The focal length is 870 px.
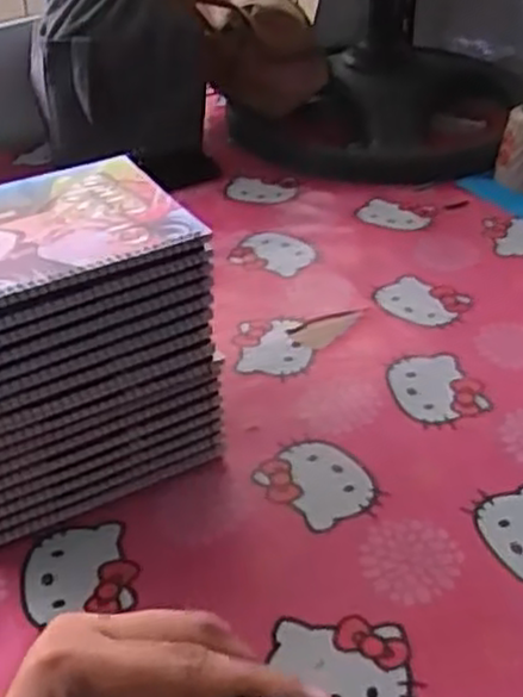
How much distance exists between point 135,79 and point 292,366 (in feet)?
1.41

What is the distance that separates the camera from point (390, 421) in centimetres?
69.5

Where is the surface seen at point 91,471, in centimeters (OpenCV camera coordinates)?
(-11.7, 8.4, 60.5)

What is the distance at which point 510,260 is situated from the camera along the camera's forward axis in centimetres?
86.6

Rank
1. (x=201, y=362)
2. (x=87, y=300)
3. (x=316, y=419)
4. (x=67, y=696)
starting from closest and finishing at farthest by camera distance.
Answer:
(x=67, y=696) < (x=87, y=300) < (x=201, y=362) < (x=316, y=419)

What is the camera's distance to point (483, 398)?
707 mm

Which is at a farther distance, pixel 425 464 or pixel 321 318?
pixel 321 318

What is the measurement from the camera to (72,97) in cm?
97.3

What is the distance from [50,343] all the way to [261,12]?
66.2cm

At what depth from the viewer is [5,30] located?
3.291 ft

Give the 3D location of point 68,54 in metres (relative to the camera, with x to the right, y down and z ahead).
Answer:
(-0.219, -0.333, 0.949)

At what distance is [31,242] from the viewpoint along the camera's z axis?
1.827ft

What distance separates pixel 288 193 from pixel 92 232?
0.46 metres

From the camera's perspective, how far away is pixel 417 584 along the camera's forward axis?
575 mm

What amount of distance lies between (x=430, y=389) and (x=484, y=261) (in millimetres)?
209

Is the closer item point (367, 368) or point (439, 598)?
point (439, 598)

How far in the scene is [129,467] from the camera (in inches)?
24.40

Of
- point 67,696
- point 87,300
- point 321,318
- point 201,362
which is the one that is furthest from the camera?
point 321,318

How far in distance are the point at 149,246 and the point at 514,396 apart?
329 millimetres

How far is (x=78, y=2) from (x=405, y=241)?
0.47 meters

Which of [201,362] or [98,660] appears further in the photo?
[201,362]

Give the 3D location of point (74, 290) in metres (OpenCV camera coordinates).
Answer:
(-0.114, -0.035, 0.525)

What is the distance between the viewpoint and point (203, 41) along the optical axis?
1.01m
